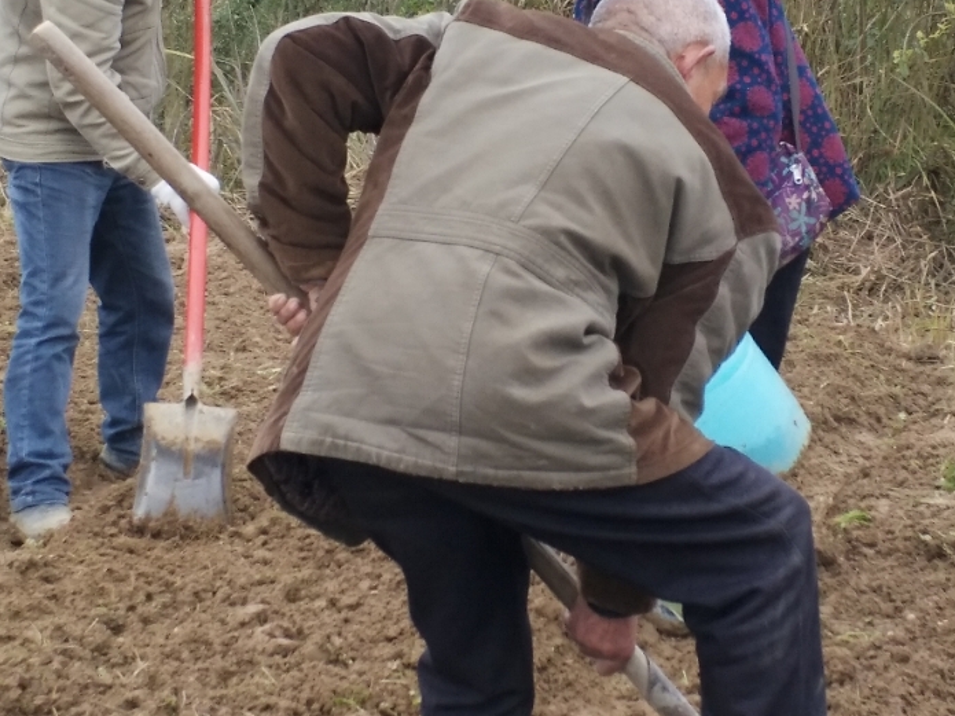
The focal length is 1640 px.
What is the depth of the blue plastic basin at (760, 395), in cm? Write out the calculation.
Opposite edges: (713, 374), (805, 446)
Real size ~ 25.4 cm
Size in pixels = sqrt((805 - 713)**2 + (446 - 374)**2) = 117 px
Distance = focal length * real size / size in pixels = 1640 * 25.4 / 117 = 356.0 cm
